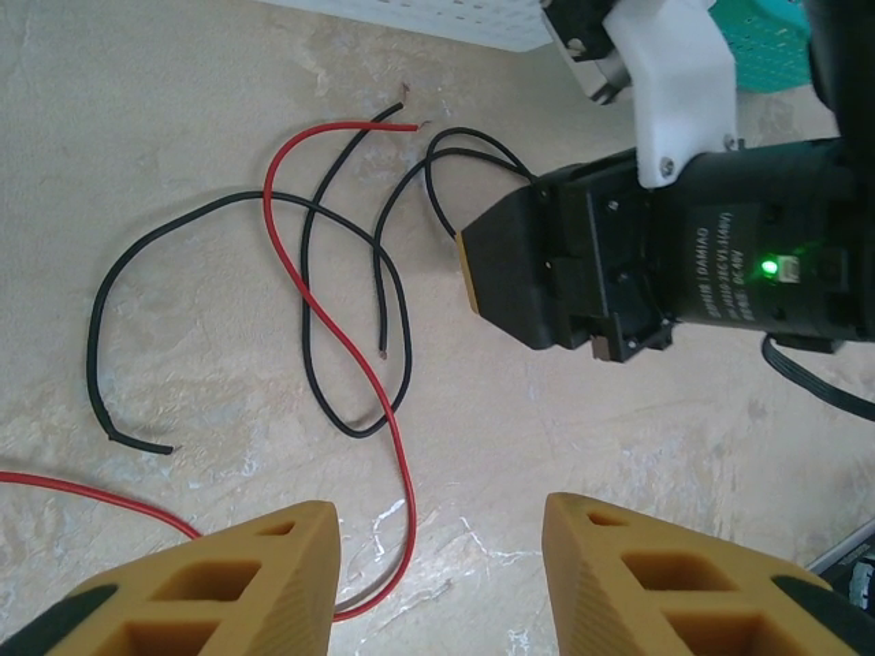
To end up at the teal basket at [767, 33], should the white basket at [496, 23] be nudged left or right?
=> right
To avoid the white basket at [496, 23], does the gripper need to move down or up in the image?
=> down
